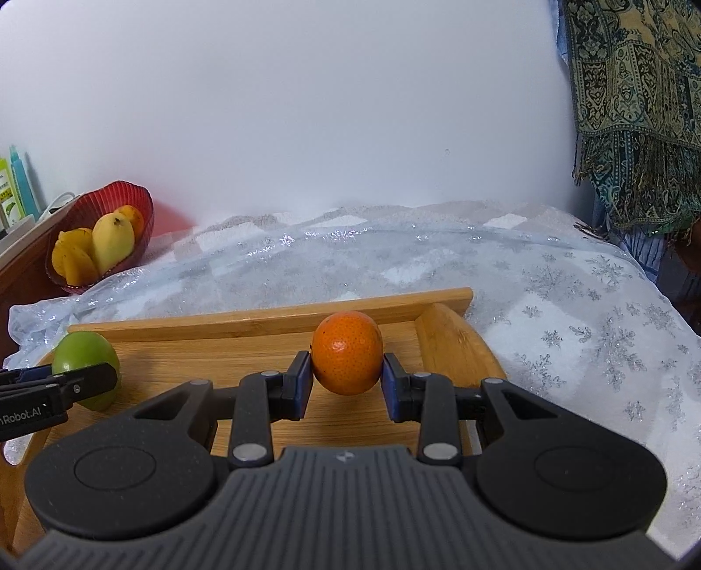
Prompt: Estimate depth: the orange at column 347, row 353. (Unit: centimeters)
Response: 12.5

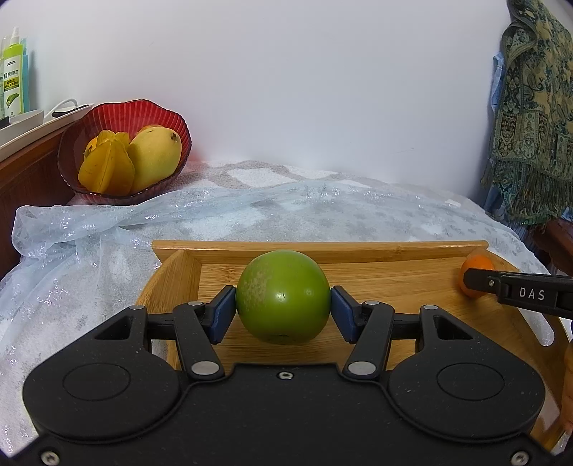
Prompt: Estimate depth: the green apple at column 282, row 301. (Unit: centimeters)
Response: 12.2

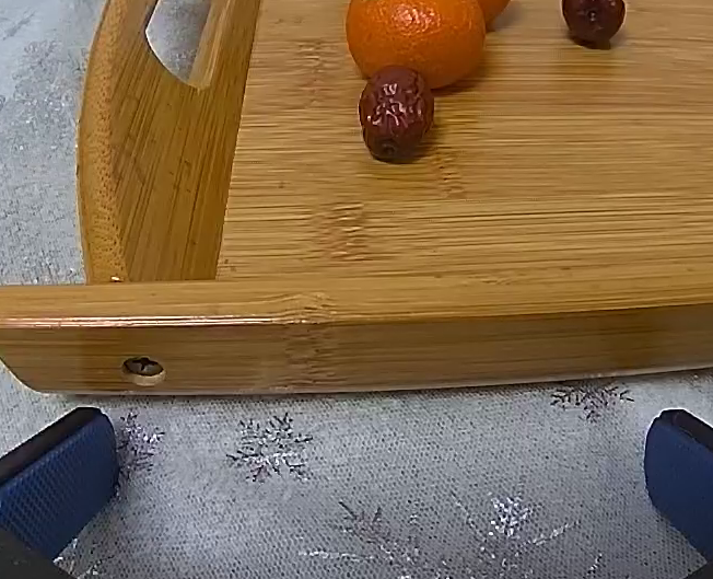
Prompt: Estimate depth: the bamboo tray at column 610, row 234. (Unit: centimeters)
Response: 18.4

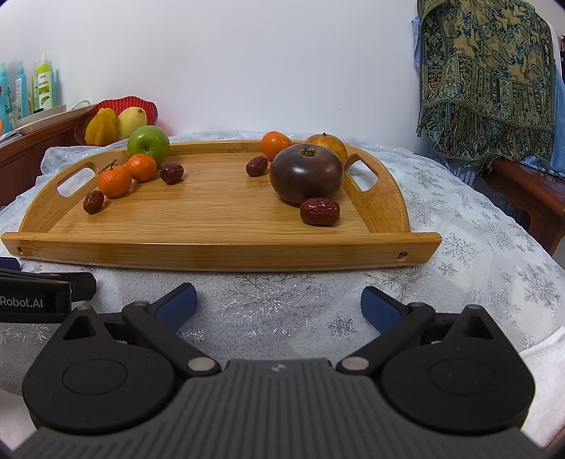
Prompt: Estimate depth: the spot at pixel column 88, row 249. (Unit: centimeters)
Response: 15.0

